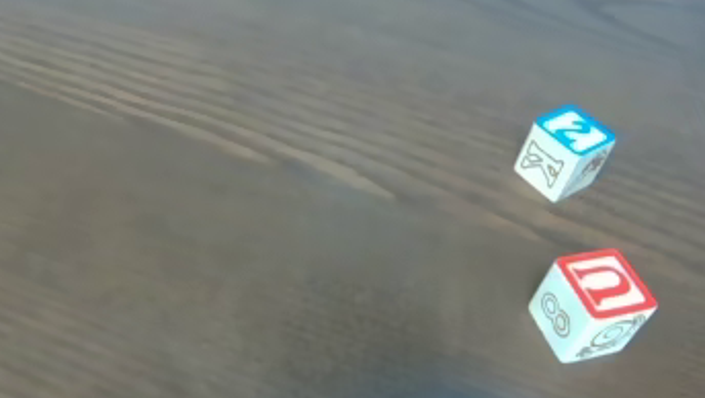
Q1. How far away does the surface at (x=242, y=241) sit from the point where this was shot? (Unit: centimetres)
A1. 28.5 cm

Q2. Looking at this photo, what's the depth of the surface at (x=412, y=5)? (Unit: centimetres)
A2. 45.7 cm

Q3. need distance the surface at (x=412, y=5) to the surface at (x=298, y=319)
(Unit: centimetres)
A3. 27.0 cm

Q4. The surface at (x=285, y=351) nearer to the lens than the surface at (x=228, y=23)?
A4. yep

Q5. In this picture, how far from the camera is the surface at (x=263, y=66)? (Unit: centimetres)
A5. 38.1 cm

